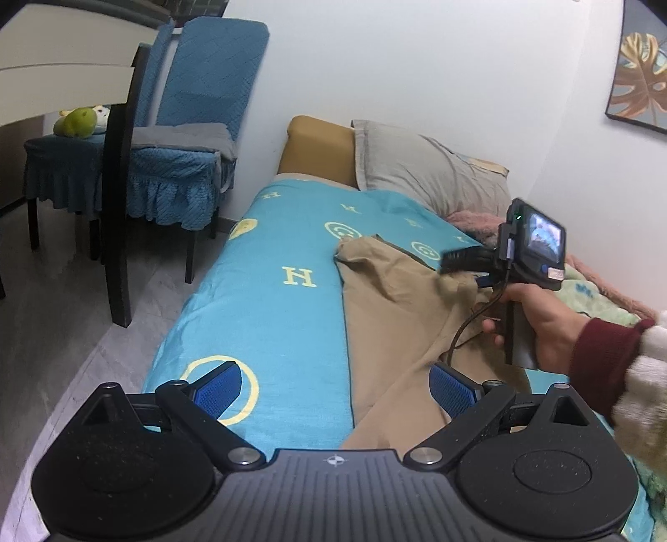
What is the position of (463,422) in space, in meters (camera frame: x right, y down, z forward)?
(0.033, 0.035, 0.071)

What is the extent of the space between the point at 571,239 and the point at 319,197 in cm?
102.2

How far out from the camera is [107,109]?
75.2cm

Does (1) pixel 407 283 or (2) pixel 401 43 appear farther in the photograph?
(2) pixel 401 43

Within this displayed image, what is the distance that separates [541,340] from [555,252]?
103mm

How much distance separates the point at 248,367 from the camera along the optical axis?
26.8cm

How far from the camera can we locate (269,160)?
1.14 meters

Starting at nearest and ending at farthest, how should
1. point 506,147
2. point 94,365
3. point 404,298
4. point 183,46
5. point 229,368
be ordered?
point 229,368
point 404,298
point 94,365
point 183,46
point 506,147

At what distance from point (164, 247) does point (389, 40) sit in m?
1.18

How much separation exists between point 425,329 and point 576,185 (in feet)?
3.89

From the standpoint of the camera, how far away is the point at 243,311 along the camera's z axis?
0.33m

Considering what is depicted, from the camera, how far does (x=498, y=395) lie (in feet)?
0.27

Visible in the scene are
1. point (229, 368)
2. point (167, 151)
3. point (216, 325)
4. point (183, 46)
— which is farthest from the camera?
point (183, 46)

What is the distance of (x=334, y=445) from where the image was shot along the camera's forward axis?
222mm

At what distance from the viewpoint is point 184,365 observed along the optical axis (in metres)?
0.26

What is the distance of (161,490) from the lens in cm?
4.3

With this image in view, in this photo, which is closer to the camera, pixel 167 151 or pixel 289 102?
pixel 167 151

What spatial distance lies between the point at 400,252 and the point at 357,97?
2.829 ft

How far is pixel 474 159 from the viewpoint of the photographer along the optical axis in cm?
111.0

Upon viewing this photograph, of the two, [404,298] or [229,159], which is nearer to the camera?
[404,298]

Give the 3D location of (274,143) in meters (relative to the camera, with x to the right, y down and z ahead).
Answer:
(-0.241, -0.564, 1.103)

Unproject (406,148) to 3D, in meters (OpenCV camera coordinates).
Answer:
(0.236, -0.475, 0.961)

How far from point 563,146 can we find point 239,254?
4.762 feet
